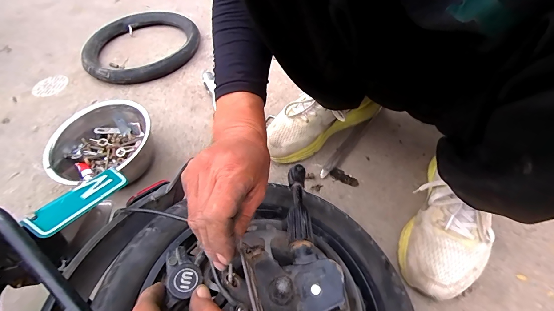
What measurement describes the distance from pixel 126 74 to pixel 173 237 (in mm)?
527

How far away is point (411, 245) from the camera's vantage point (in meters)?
0.40

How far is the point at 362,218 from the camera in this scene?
1.514 ft

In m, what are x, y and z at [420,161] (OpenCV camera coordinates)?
(0.267, 0.011, 0.523)

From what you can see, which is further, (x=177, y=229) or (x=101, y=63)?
(x=101, y=63)

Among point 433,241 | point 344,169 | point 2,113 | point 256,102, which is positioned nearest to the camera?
point 256,102

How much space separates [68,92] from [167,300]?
687 millimetres

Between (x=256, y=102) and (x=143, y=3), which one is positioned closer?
(x=256, y=102)

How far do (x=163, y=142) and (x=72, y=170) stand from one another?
0.17 meters

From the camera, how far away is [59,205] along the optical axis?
0.29 m

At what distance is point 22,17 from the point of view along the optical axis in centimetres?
96.1

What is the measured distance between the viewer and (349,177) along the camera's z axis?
513 mm

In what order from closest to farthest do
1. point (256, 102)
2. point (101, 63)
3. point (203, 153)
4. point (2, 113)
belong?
point (203, 153), point (256, 102), point (2, 113), point (101, 63)

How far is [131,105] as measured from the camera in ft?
1.75

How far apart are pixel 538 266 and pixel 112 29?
1.11 m

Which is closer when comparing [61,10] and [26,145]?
[26,145]

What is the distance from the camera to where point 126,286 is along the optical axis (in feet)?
0.93

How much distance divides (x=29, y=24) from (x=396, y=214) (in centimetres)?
122.2

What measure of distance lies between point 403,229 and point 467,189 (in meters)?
0.20

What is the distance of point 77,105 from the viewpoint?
664 millimetres

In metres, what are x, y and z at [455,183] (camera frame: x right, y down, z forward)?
(0.185, 0.029, 0.291)

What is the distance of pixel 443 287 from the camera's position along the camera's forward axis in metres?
0.37

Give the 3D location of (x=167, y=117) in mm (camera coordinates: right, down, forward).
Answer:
(-247, -86, 635)
